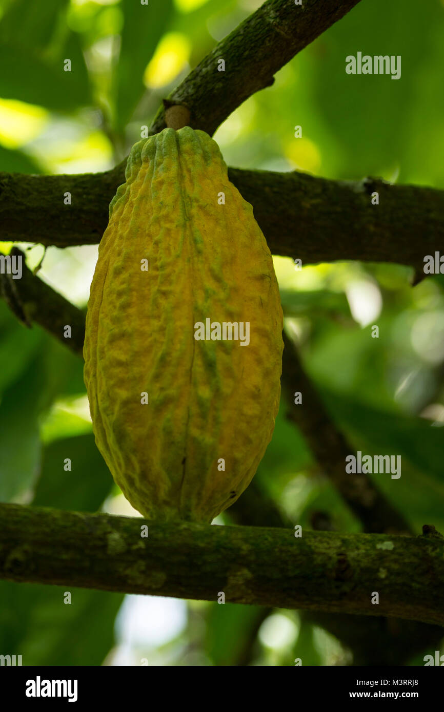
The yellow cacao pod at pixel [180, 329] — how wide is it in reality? 3.4 inches
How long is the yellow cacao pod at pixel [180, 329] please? 6.9 inches
